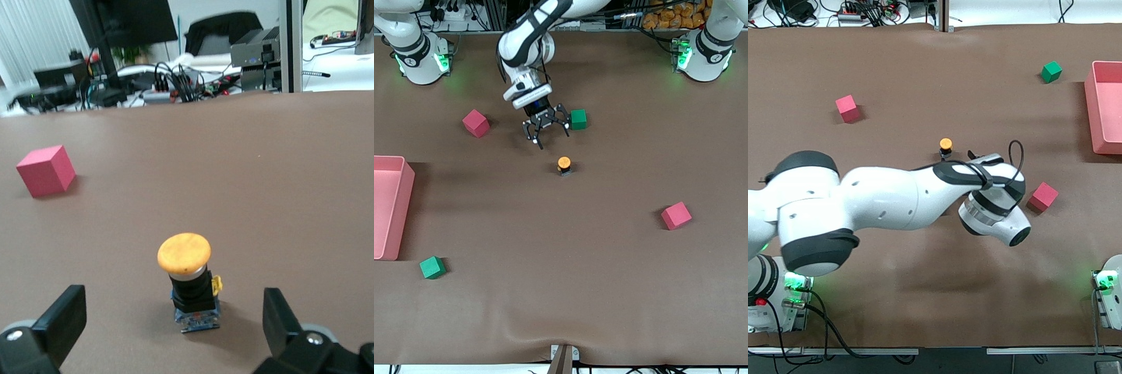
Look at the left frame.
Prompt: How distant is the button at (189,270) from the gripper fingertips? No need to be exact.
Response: The button at (189,270) is 4 cm away.

